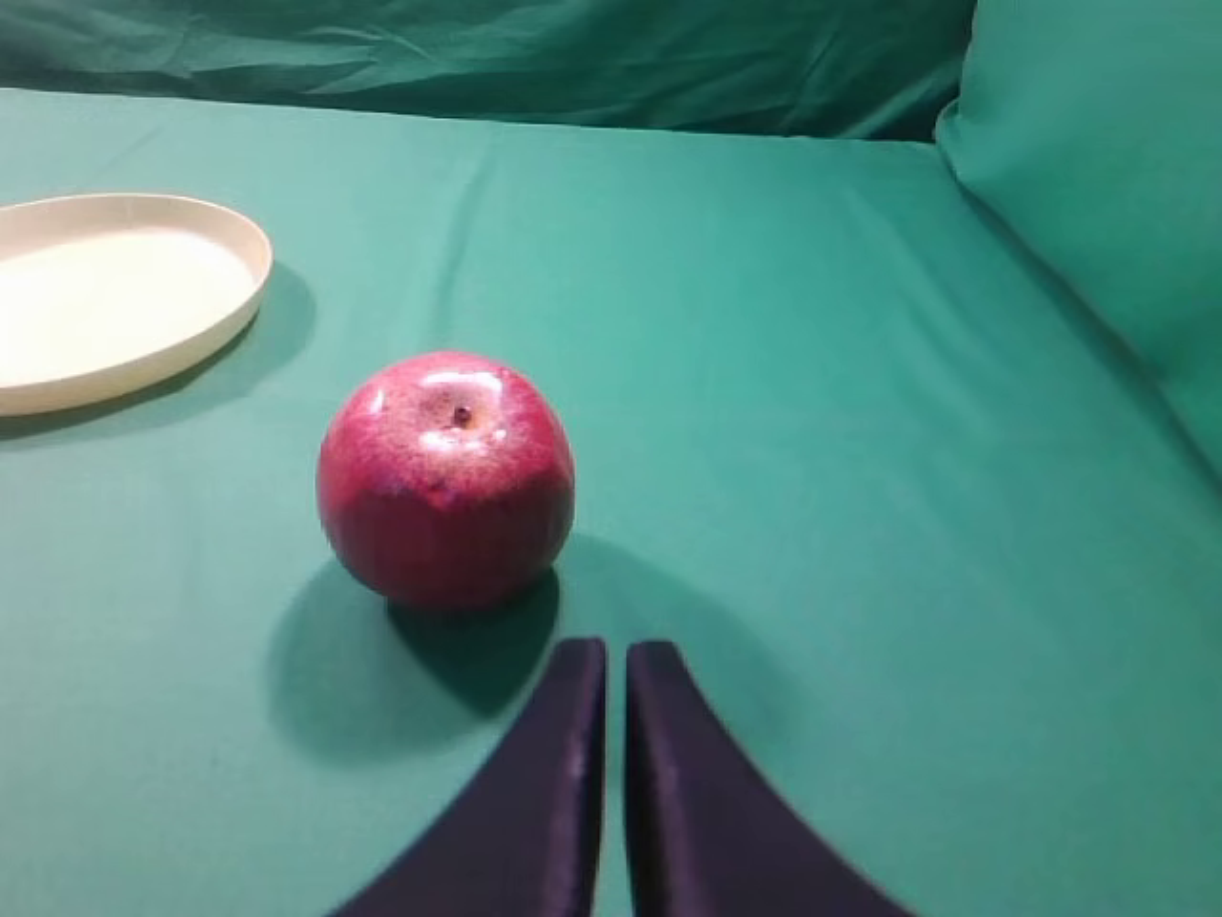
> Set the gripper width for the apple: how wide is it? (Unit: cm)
7.6cm, roughly.
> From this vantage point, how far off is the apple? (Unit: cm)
Roughly 26.4cm.
